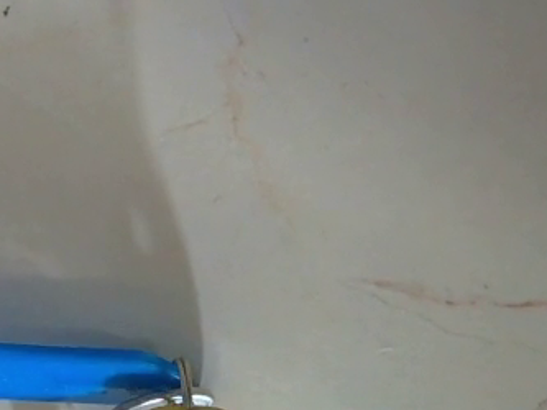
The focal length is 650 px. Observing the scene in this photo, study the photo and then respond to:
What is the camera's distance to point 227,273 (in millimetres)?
109

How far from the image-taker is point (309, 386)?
0.379 feet

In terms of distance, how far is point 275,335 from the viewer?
0.369 ft

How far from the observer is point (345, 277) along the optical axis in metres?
0.11

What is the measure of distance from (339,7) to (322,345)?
0.182 ft

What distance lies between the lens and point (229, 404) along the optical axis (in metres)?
0.12

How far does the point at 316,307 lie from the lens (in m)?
0.11

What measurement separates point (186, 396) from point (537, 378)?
0.195ft

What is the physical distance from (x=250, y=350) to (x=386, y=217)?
0.03m

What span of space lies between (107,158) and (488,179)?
60mm

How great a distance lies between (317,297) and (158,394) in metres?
0.03

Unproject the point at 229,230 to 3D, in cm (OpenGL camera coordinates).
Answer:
(-0.7, -0.4, -10.7)

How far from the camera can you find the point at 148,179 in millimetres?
104

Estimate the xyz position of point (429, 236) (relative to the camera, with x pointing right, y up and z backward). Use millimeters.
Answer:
(25, -5, -108)

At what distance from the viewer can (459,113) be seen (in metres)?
0.10

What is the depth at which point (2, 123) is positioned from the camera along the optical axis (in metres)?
0.10

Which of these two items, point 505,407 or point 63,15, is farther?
point 505,407

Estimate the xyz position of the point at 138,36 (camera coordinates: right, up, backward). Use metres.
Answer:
(-0.021, 0.026, -0.098)
